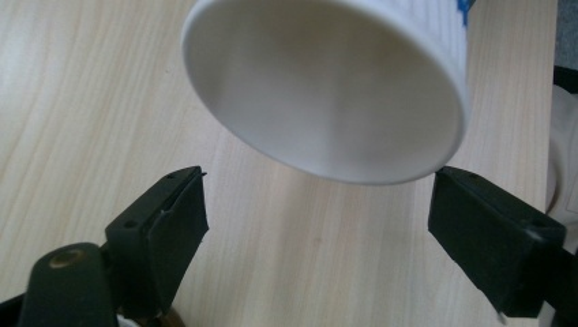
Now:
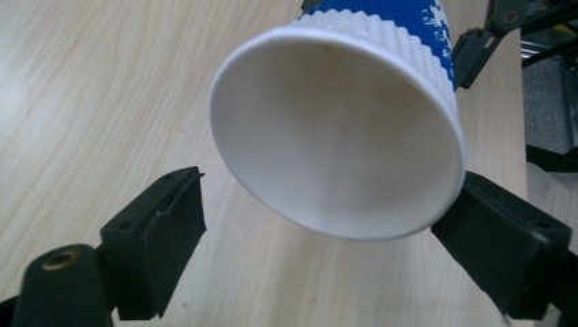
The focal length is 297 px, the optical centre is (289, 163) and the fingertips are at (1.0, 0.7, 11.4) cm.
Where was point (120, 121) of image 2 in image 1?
[97, 65]
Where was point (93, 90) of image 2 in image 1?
[61, 29]
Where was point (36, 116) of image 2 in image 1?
[4, 65]
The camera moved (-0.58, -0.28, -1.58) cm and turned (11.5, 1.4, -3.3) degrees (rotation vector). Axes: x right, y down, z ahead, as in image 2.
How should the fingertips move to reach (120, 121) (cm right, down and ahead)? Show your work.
Match in image 1: (97, 65)
Lens distortion: small
Corrected for the turn = (97, 65) rotated by (-11.5, -1.4, 3.3) degrees = (100, 116)
Disparity in x = 100 - 120 = -20 px
Pixels from centre = 100 - 289 = -189 px
Depth = (focal length × move right - pixels from centre × move ahead) / disparity = (297 × (-0.58) - (-189) × (-1.58)) / (-20) = (-172.26 - 298.62) / (-20) = -470.88 / (-20) = 23.5 cm
Right of the camera = (x - centre x) × depth / focal length = (120 - 289) × 23.5 / 297 = -13.4 cm
Down from the camera = (y - centre y) × depth / focal length = (121 - 163) × 23.5 / 297 = -3.3 cm
From the fingertips = (right, down, depth) - fingertips = (-13.4, -3.3, 23.5) - (1.0, 0.7, 11.4) = (-14.4, -4.0, 12.1) cm
Would the fingertips close on that exact spot? no
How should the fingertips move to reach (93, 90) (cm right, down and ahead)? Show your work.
Match in image 1: (61, 29)
Lens distortion: small
Corrected for the turn = (61, 29) rotated by (-11.5, -1.4, 3.3) degrees = (72, 82)
Disparity in x = 72 - 93 = -21 px
Pixels from centre = 72 - 289 = -217 px
Depth = (focal length × move right - pixels from centre × move ahead) / disparity = (297 × (-0.58) - (-217) × (-1.58)) / (-21) = (-172.26 - 342.86) / (-21) = -515.12 / (-21) = 24.5 cm
Right of the camera ≈ -16.4 cm
Down from the camera ≈ -6.1 cm
From the fingertips = (right, down, depth) - fingertips = (-16.4, -6.1, 24.5) - (1.0, 0.7, 11.4) = (-17.4, -6.8, 13.1) cm
Would the fingertips close on that exact spot? no
